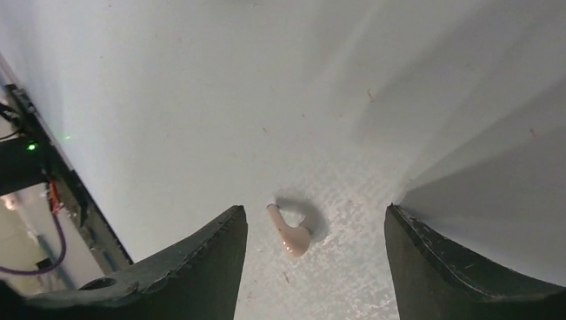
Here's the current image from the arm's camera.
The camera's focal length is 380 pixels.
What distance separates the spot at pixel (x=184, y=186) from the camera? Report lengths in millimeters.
272 millimeters
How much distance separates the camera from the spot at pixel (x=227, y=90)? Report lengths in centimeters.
19.7 centimeters
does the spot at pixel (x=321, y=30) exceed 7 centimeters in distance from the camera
Yes
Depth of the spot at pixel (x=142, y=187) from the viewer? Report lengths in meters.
0.330 meters
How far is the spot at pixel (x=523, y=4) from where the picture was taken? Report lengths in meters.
0.093 meters
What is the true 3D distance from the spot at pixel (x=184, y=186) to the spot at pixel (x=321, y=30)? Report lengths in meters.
0.168 meters
